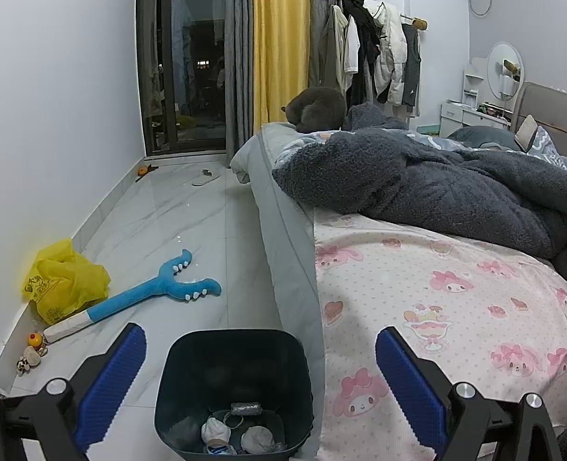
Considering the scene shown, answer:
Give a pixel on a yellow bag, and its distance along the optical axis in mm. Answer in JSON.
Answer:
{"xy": [64, 283], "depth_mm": 719}

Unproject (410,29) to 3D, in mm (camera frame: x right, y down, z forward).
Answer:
(1028, -1571, 1699)

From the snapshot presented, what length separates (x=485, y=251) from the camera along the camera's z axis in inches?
16.45

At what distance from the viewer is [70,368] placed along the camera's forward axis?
1.969ft

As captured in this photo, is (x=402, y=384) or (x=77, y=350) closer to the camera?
(x=402, y=384)

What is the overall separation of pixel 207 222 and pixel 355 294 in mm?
1143

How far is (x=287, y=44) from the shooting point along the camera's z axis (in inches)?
70.74

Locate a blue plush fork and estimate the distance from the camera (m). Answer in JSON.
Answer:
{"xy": [149, 292], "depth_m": 0.883}

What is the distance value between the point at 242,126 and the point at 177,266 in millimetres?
1319

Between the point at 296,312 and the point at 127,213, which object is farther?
the point at 127,213

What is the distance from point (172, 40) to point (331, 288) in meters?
2.42

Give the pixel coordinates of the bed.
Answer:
(285, 264)

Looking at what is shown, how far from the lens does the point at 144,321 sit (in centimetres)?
80.8

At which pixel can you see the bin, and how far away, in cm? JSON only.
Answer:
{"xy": [234, 405], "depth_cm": 54.5}

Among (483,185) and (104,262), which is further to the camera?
(104,262)

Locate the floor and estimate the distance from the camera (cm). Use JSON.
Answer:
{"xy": [167, 226], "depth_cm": 133.4}

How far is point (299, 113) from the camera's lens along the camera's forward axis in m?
1.19

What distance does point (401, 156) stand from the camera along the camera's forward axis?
0.46m

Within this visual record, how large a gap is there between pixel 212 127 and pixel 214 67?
54.3cm

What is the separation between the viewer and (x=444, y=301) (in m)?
0.30

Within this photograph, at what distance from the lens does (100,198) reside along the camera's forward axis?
53.82 inches

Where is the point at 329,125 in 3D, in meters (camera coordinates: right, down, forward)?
(0.196, -0.436, 1.144)
